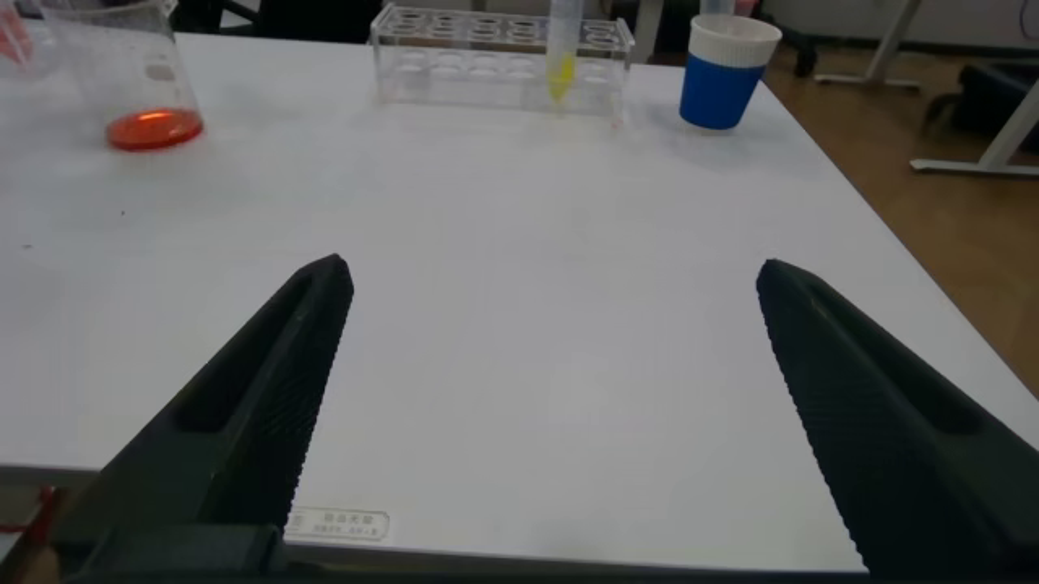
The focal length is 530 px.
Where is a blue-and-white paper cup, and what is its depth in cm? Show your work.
Pixel: (734, 41)
Opposite edges: (687, 67), (761, 77)
Size in the image = √((761 - 687)² + (77 - 67)²) = 75 px
Physical size ≈ 6.5 cm
Depth = focal length × physical size / size in the image = 530 × 6.5 / 75 = 45.9 cm
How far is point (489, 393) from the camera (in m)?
0.27
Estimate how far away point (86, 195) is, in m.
0.38
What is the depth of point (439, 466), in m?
0.24
